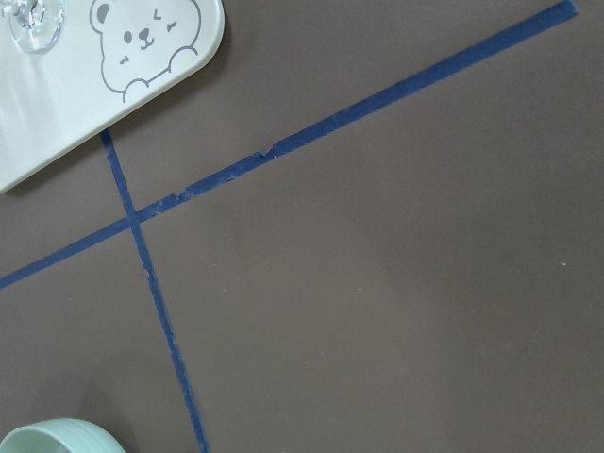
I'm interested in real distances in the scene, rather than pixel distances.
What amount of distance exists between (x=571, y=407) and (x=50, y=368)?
420 mm

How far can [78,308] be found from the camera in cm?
38.5

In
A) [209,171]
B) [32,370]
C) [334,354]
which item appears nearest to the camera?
[334,354]

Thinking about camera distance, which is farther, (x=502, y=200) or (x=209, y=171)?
(x=209, y=171)

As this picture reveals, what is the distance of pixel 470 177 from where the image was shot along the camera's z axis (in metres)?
0.247

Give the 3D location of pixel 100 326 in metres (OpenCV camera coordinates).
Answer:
(-0.175, 0.087, 0.376)

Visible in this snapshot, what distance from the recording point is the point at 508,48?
235mm

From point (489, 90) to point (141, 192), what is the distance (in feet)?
0.849

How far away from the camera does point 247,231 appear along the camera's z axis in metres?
0.309

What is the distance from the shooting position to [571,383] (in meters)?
0.234

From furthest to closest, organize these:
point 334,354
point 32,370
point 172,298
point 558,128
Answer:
point 32,370 → point 172,298 → point 334,354 → point 558,128

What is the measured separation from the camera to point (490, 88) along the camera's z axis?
0.787 ft

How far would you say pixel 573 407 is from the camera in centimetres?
23.4

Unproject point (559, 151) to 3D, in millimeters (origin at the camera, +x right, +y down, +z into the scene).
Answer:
(134, -39, 229)

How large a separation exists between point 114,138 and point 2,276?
0.660ft

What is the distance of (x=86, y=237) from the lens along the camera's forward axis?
0.375 meters

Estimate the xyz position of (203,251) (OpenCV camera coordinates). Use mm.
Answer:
(-74, 20, 326)

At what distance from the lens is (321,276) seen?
0.289 m

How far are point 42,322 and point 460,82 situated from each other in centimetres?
40.6

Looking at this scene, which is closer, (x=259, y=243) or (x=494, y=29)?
(x=494, y=29)

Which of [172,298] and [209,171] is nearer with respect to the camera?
[209,171]

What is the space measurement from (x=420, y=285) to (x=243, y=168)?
0.143 metres

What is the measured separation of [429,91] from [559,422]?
19.8 centimetres
